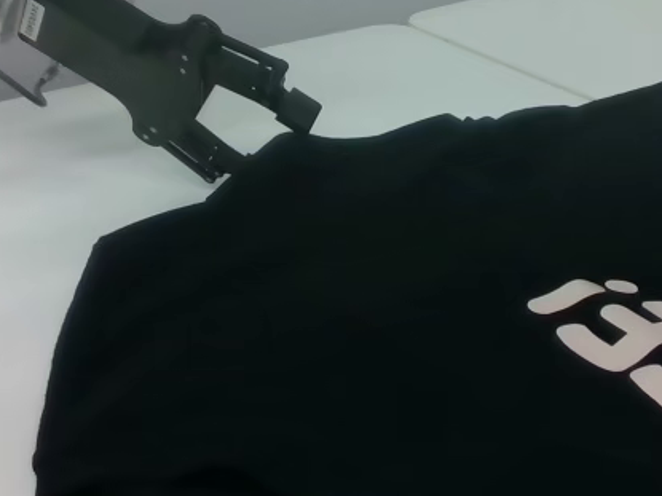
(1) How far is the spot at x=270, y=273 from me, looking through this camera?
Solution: About 45.1 cm.
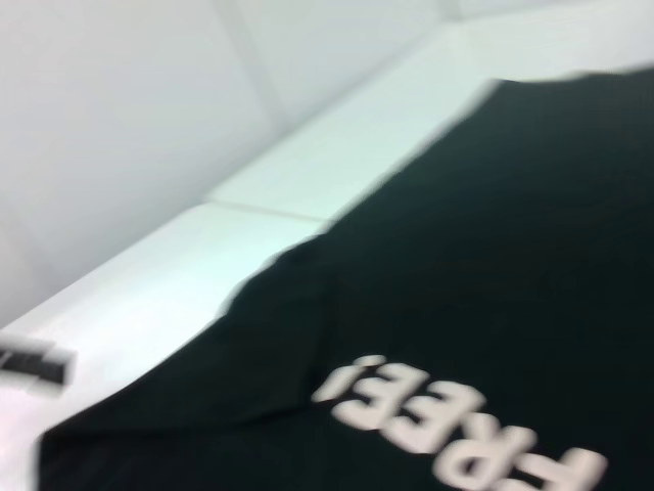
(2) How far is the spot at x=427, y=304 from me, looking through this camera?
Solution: About 45.0 cm.
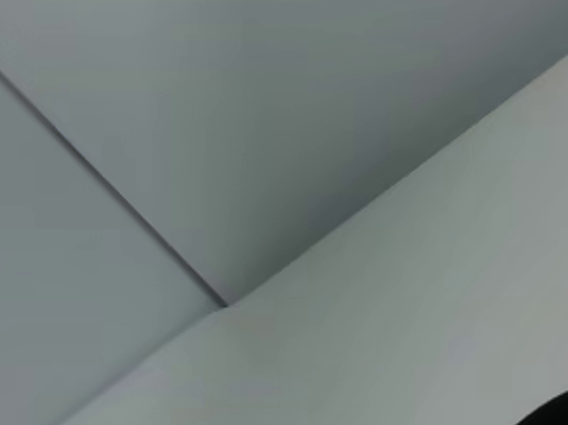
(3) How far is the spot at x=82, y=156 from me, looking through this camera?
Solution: About 94.9 cm.
